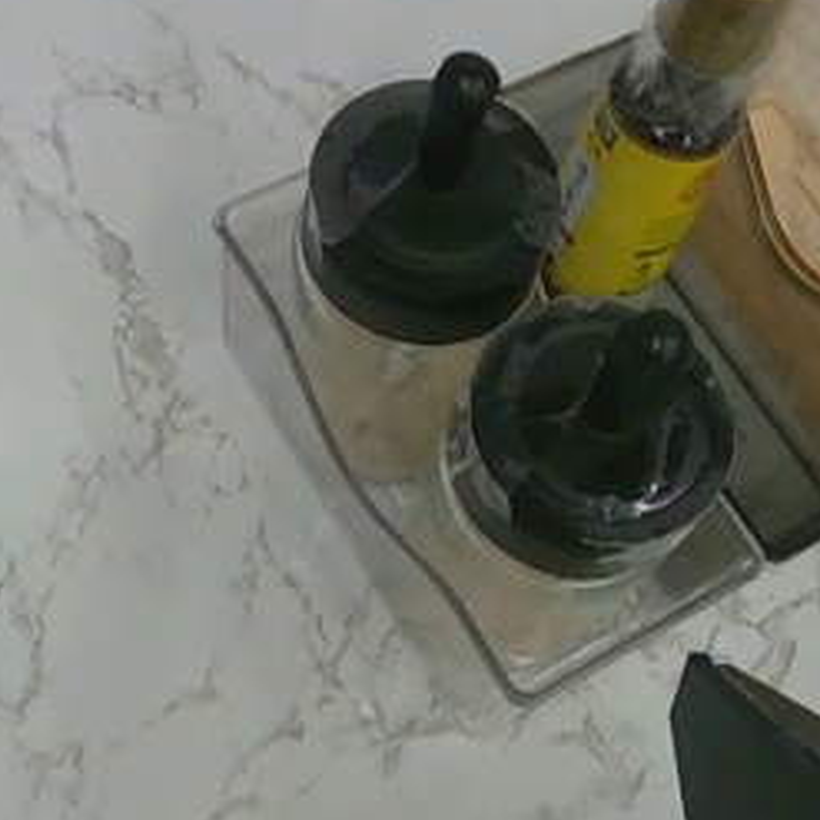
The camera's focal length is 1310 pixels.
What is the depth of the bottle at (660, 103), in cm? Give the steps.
Real size ≈ 3.4 cm
Endpoints: (612, 79), (730, 138)
Size in the image = √((730 − 612)² + (138 − 79)²) = 132 px
Distance from the camera = focal length × real size / size in the image = 1310 × 3.4 / 132 = 33.7 cm
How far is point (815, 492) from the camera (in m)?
0.42
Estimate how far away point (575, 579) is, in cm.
29.7
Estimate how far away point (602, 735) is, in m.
0.39
